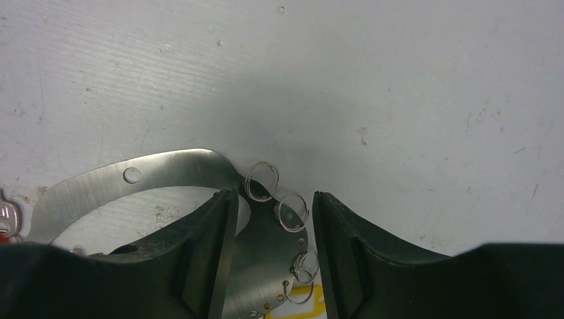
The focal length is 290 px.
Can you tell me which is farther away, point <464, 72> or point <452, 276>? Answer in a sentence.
Point <464, 72> sits farther back.
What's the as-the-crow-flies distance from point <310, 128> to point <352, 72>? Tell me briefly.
Best guess: 1.7 inches.
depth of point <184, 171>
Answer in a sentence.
Point <184, 171> sits about 6.5 inches away.
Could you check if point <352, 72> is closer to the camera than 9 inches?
Yep
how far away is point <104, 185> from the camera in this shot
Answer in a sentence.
It's roughly 6.2 inches from the lens.
